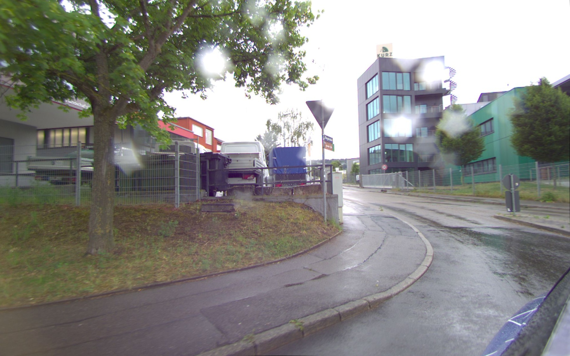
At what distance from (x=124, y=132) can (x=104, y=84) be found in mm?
23758

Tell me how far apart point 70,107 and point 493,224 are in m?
12.3

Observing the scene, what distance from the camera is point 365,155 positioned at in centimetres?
5677

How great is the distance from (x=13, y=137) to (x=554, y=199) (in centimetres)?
2883

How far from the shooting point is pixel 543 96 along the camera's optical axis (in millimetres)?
18654

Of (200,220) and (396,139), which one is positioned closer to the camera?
(200,220)

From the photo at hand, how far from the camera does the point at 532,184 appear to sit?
70.8 ft

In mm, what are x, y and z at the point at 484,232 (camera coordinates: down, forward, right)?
(1471, 7824, 5382)

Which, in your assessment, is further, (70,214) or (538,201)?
(538,201)

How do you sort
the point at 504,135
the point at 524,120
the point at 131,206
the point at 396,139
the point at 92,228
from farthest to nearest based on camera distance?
the point at 396,139, the point at 504,135, the point at 524,120, the point at 131,206, the point at 92,228

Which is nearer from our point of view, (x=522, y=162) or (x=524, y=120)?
(x=524, y=120)

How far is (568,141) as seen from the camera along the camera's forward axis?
18.2 meters

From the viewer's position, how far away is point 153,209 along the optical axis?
6.88 metres

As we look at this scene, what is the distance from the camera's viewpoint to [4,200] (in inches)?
287

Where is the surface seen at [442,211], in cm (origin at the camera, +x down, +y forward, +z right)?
(147, 1225, 671)

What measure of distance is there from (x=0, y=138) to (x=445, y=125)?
3406cm

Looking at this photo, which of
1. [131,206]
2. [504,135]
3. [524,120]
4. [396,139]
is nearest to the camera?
[131,206]

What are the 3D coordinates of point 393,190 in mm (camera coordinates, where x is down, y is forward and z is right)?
(1714, 33583, 12806)

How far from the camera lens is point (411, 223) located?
8.39 m

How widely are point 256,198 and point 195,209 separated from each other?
5.35 ft

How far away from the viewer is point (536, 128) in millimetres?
18713

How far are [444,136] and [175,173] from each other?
2896 centimetres

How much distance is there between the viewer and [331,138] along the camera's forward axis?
7657 millimetres
